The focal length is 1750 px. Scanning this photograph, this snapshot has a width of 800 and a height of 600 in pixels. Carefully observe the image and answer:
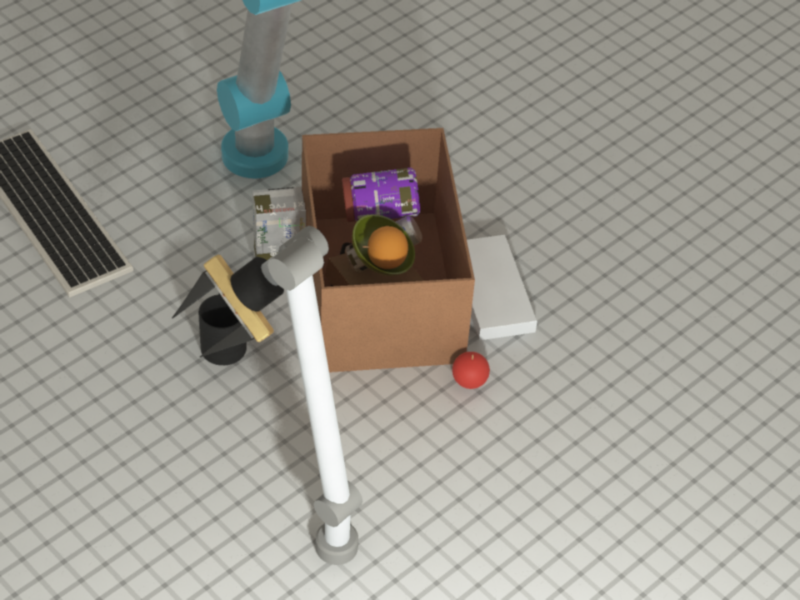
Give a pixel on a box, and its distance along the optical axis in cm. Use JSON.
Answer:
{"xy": [498, 291], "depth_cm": 320.7}

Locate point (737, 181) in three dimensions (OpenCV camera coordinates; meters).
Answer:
(0.670, -0.235, 3.477)

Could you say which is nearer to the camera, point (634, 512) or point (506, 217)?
point (634, 512)

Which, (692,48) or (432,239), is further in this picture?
(692,48)

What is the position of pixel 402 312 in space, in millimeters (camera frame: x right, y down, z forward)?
(4, 22, 3006)

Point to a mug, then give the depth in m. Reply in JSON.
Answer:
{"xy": [217, 328], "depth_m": 3.027}

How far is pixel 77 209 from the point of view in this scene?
3317 millimetres

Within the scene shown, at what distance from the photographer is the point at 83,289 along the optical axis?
10.483ft

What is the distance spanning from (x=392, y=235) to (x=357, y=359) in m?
0.232

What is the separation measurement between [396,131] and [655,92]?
2.311 feet

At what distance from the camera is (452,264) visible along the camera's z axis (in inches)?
125.32

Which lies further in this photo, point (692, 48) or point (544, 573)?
point (692, 48)

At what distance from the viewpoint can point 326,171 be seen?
10.679 ft

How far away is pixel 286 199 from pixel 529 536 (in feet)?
2.489

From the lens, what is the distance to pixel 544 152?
3506 mm

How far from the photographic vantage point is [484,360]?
3.065m

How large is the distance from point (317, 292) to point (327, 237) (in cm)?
30.5

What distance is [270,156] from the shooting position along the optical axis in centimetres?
341.2

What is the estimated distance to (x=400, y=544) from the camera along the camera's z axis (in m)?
2.865
